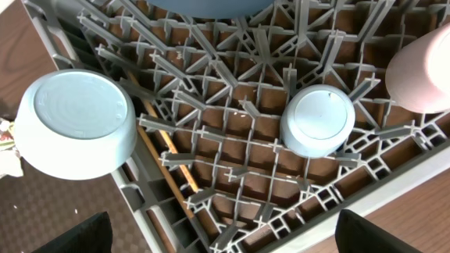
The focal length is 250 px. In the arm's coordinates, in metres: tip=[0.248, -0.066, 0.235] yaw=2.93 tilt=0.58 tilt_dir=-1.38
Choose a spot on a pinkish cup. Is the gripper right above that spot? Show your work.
Pinkish cup: at (432, 71)
Where the gripper would land: (272, 184)
Error right in the picture ~ 0.126 m
Error up in the picture ~ 0.094 m
Picture right, in the arm's axes = (cos(yaw), sin(yaw)) = (cos(2.93), sin(2.93)) = (-0.978, 0.210)
Picture up, in the arm's axes = (-sin(yaw), cos(yaw)) = (-0.210, -0.978)
Move = error right * picture right + error up * picture up = 0.126 * (-0.978, 0.210) + 0.094 * (-0.210, -0.978) = (-0.143, -0.065) m
Target = tip + move = (0.248, -0.066) + (-0.143, -0.065) = (0.105, -0.131) m
Distance to move = sqrt((-0.143)**2 + (-0.065)**2) = 0.157 m
Lined up (within 0.02 m)? 0.157 >= 0.02, so no
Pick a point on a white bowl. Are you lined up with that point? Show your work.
White bowl: at (74, 122)
Where the gripper would land: (272, 184)
Error right in the picture ~ -0.170 m
Error up in the picture ~ 0.063 m
Picture right, in the arm's axes = (cos(yaw), sin(yaw)) = (cos(2.93), sin(2.93)) = (-0.978, 0.210)
Picture up, in the arm's axes = (-sin(yaw), cos(yaw)) = (-0.210, -0.978)
Move = error right * picture right + error up * picture up = -0.170 * (-0.978, 0.210) + 0.063 * (-0.210, -0.978) = (0.153, -0.097) m
Target = tip + move = (0.248, -0.066) + (0.153, -0.097) = (0.401, -0.163) m
Distance to move = sqrt(0.153**2 + (-0.097)**2) = 0.181 m
Lined up (within 0.02 m)? 0.181 >= 0.02, so no
